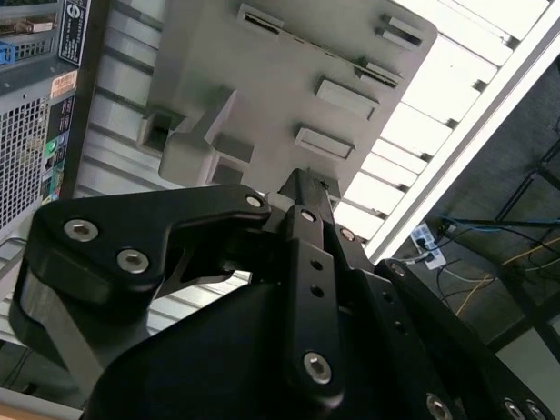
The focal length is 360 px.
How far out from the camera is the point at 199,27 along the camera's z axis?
0.305 meters

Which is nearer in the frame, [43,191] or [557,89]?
[43,191]

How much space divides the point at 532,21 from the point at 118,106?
0.376 metres

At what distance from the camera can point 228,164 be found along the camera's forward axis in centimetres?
36.9

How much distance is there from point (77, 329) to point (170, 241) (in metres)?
0.030

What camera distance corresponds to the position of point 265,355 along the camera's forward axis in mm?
72

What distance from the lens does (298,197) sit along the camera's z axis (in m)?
0.146

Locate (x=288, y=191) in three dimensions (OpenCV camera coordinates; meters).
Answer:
(0.004, -0.008, 0.158)

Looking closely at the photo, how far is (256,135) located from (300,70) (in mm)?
74

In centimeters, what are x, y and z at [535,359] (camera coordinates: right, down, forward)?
(106.5, 62.5, 148.8)

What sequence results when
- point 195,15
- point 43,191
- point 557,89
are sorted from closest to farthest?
point 195,15
point 43,191
point 557,89

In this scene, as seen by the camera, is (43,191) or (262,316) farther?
(43,191)

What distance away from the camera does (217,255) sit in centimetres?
11.0

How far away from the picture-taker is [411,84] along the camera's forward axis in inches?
12.89

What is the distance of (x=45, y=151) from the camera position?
31.8 centimetres

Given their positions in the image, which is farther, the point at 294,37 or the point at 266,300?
the point at 294,37

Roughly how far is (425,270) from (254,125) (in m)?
1.336

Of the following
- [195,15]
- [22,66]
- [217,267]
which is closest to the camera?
[217,267]

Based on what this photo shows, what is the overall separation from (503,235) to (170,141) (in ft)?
4.758

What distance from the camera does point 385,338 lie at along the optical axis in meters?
0.081

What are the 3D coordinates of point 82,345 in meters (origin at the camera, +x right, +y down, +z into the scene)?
(-0.037, 0.026, 0.067)

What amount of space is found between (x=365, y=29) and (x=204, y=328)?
300 millimetres

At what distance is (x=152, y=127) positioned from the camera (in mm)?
333
